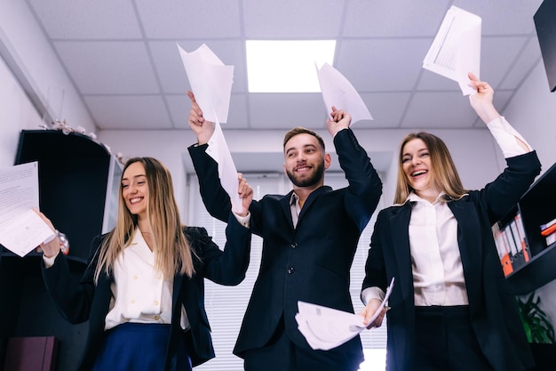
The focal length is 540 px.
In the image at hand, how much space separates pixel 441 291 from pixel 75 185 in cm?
225

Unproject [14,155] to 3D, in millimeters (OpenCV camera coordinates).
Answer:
(-1371, -157, 2803)

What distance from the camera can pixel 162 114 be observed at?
3.93m

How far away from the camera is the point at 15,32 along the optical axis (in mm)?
2770

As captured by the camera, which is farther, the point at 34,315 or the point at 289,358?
the point at 34,315

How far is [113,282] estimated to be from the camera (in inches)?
70.1

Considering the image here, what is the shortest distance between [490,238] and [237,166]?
9.52 ft

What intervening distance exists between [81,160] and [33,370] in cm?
117

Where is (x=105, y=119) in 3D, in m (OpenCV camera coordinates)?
(-1.27, -0.48, 3.97)

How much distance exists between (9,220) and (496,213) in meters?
1.51

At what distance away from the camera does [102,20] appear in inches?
120

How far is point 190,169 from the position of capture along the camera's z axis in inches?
168

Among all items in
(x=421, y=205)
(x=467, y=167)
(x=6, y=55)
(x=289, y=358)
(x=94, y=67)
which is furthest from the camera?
(x=467, y=167)

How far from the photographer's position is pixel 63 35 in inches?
124

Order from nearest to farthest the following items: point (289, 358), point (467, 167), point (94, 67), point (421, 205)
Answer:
point (289, 358)
point (421, 205)
point (94, 67)
point (467, 167)

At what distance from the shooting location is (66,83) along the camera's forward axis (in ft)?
11.4

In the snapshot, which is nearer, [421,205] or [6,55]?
[421,205]

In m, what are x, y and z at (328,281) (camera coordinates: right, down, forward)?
(0.15, 0.29, 1.60)

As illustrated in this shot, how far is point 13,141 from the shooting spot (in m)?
2.79

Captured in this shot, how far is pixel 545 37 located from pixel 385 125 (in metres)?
1.83

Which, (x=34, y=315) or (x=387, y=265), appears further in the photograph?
(x=34, y=315)

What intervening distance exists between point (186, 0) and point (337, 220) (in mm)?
1752

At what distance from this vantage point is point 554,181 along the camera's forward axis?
2.55 m
